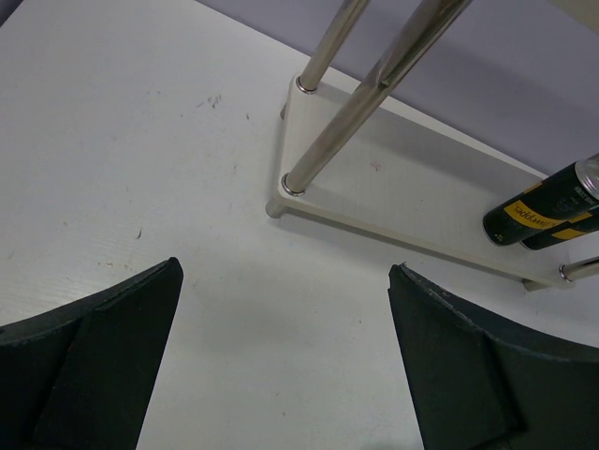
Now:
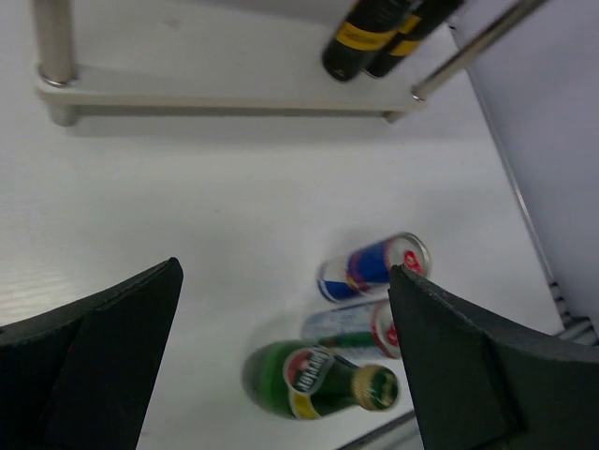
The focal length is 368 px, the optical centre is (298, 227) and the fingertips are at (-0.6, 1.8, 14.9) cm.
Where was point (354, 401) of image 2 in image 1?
out of view
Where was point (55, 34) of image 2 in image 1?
[313, 164]
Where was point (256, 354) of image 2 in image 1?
out of view
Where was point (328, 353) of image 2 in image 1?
out of view
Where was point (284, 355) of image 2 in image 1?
out of view
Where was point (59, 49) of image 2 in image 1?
[308, 173]
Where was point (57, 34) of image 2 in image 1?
[314, 164]
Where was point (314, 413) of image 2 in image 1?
out of view
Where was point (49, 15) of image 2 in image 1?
[319, 152]
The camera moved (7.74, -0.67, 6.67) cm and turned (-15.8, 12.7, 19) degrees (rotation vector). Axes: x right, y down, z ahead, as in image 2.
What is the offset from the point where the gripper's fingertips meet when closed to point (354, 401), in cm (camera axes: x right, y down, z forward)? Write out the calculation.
In image 1: out of view, so can't triangulate
Estimated depth ≈ 24.2 cm
Right of the camera ≈ 3.7 cm
Down from the camera ≈ 11.6 cm
From the fingertips = (right, down, depth) − fingertips = (3.7, 11.6, 24.2) − (-0.6, 1.8, 14.9) = (4.3, 9.8, 9.3) cm
If I closed now, would that point be between the fingertips? no
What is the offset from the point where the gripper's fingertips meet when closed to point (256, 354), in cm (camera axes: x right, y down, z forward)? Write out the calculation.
In image 1: out of view, so can't triangulate
Estimated depth ≈ 38.5 cm
Right of the camera = (x − centre x) × depth / focal length = (256 − 298) × 38.5 / 368 = -4.4 cm
Down from the camera = (y − centre y) × depth / focal length = (354 − 227) × 38.5 / 368 = 13.3 cm
From the fingertips = (right, down, depth) − fingertips = (-4.4, 13.3, 38.5) − (-0.6, 1.8, 14.9) = (-3.8, 11.5, 23.6) cm
If I closed now, would that point be between the fingertips? no
